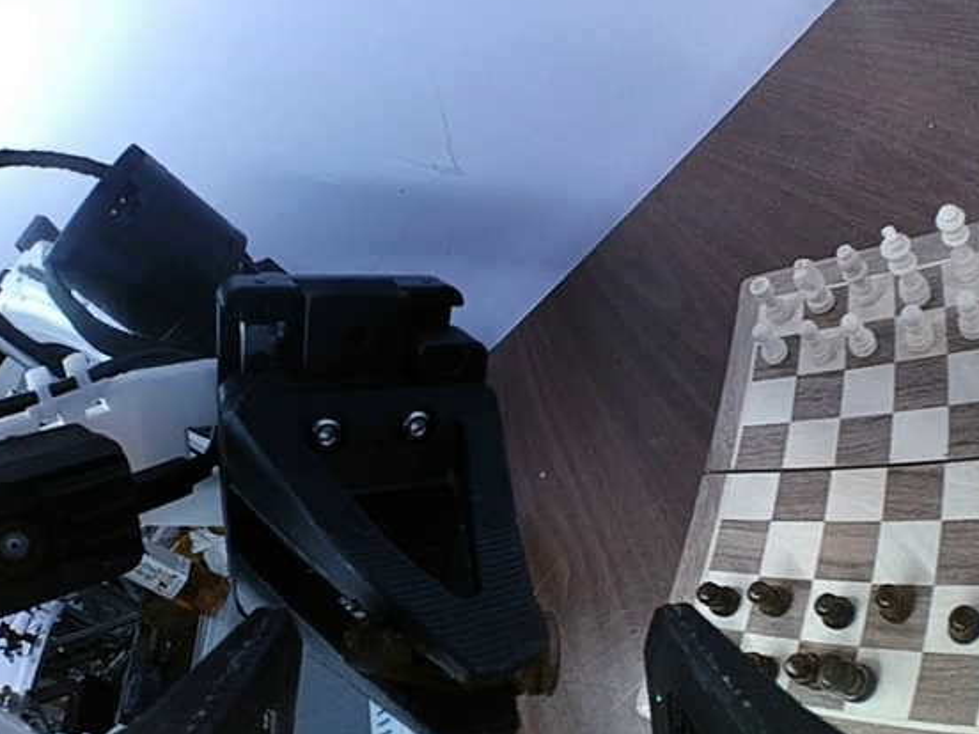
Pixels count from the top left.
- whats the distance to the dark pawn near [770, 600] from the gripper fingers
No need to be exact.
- Around 8 inches, I'd say.
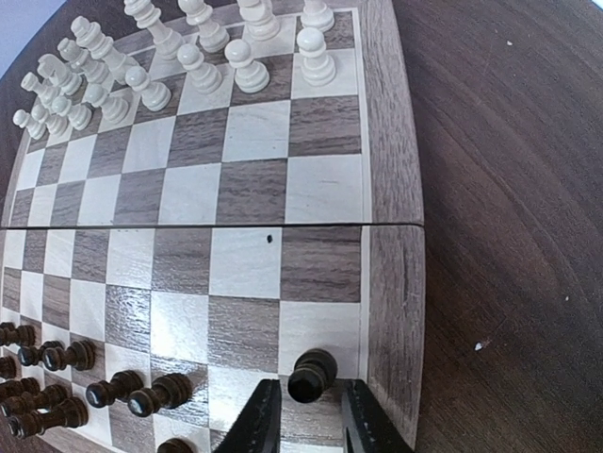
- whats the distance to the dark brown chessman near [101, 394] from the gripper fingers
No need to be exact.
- Around 3 inches, I'd say.
